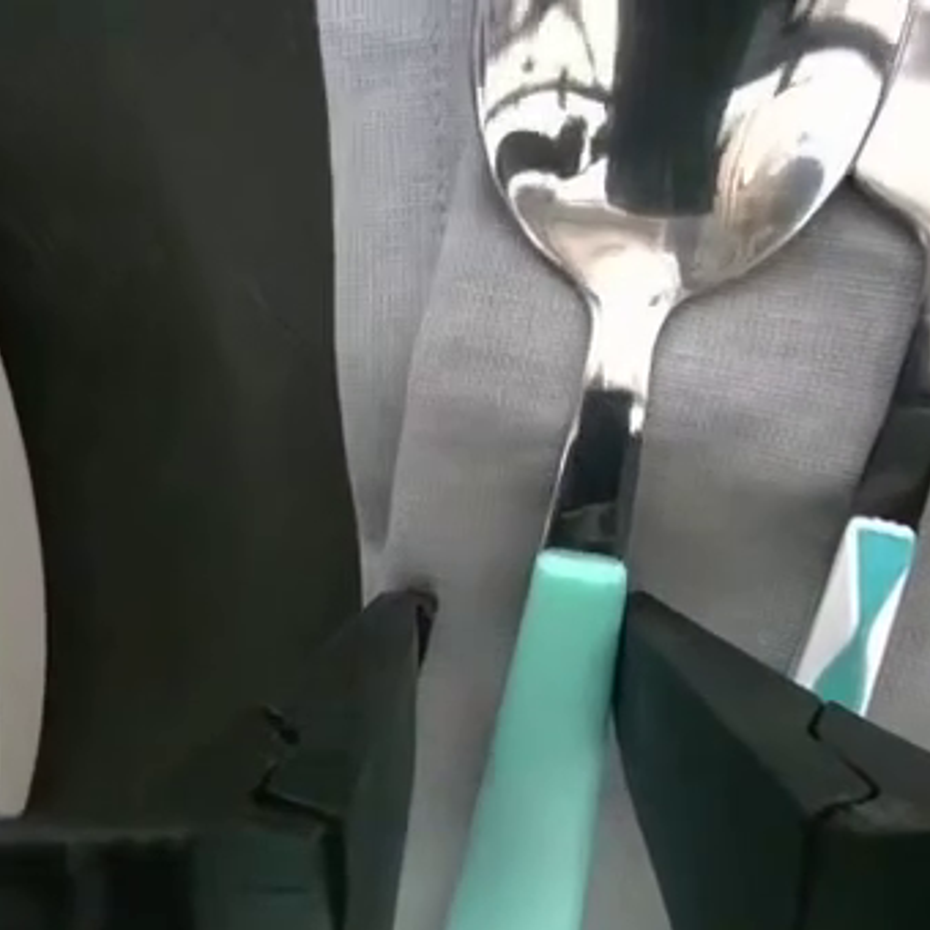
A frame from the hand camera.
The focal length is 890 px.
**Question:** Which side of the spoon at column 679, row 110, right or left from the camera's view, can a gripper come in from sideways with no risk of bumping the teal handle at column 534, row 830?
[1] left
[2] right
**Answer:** 2

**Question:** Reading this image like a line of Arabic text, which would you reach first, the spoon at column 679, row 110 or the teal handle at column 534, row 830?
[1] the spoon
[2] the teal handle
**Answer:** 1

